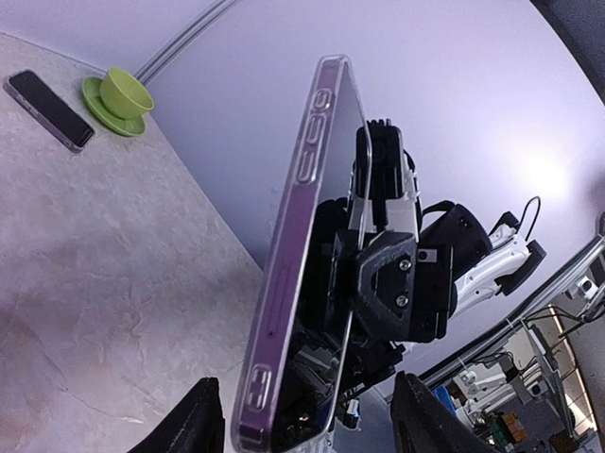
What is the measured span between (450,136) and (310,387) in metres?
0.678

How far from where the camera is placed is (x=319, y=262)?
0.099 m

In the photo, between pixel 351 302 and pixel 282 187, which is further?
pixel 282 187

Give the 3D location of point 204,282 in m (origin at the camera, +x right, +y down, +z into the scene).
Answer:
(-0.138, 0.078, 0.449)

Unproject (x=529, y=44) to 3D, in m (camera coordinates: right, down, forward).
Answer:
(0.540, -0.436, 0.586)

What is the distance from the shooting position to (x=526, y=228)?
0.643 meters

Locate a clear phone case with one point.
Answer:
(326, 105)

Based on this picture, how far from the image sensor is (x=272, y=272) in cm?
8.5

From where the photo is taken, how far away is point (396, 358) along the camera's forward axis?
46.4 cm

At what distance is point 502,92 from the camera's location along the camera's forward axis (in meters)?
0.615

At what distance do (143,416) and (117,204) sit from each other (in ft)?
0.866

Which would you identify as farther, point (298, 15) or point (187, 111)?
point (187, 111)

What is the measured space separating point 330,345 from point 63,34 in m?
0.684

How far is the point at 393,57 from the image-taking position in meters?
0.644

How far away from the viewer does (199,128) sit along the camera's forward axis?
726 mm

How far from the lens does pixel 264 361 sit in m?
0.075

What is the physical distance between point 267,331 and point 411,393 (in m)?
0.042

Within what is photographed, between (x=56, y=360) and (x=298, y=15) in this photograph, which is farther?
(x=298, y=15)
